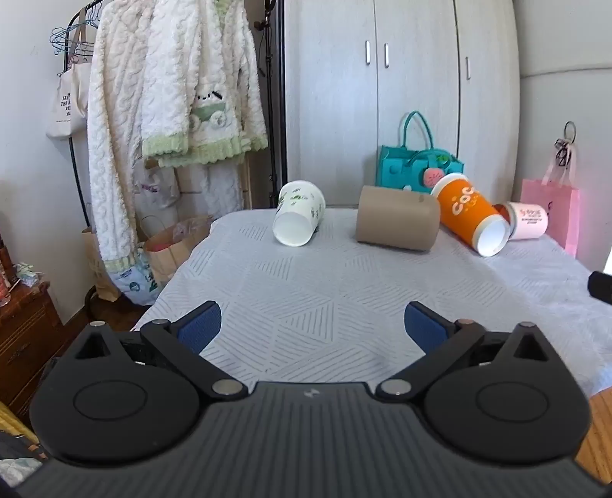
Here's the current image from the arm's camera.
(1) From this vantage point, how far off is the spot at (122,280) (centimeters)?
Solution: 102.0
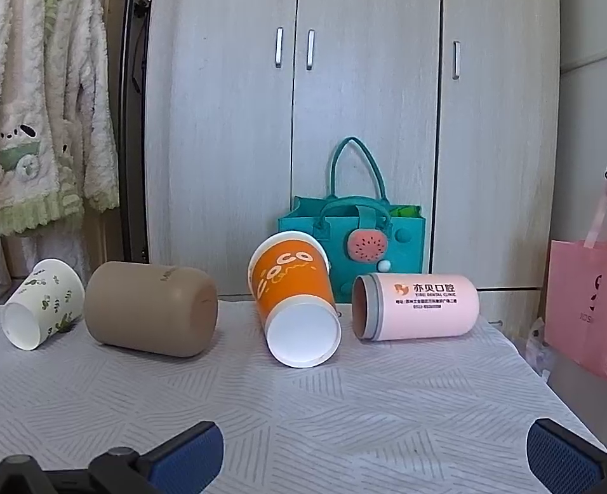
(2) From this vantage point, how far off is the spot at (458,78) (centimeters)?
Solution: 109.7
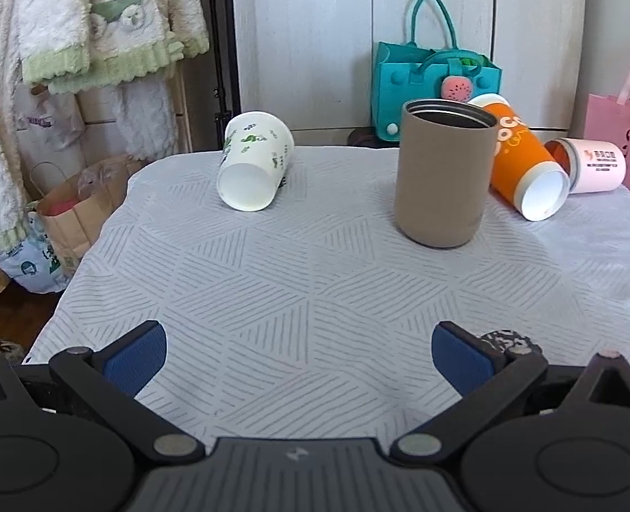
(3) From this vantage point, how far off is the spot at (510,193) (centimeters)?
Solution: 36.3
